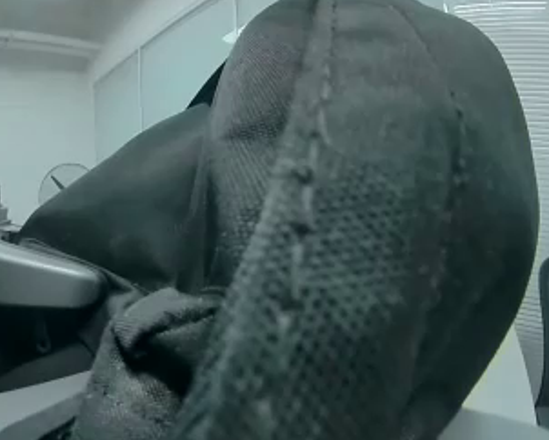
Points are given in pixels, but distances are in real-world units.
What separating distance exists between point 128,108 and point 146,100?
321 millimetres

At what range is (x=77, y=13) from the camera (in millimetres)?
2158

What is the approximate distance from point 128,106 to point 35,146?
121.0 centimetres

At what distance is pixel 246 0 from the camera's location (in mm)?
1399

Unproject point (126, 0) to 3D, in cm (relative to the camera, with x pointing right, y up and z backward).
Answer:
(-128.7, 213.7, -198.6)

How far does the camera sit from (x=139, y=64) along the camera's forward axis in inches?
79.40

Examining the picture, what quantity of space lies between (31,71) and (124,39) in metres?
1.247

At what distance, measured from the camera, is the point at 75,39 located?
210.8cm

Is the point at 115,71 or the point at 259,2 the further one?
the point at 115,71

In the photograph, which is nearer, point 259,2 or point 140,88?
point 259,2

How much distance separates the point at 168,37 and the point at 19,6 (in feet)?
6.230

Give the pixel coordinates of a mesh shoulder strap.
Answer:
(302, 371)

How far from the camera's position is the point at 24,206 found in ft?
6.913

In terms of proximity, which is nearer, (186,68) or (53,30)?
(186,68)

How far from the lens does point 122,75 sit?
2186 millimetres

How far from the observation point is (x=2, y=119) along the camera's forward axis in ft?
6.223

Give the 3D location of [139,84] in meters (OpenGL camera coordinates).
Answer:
(-1.117, 1.198, -2.054)

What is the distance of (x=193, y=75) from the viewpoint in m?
1.690
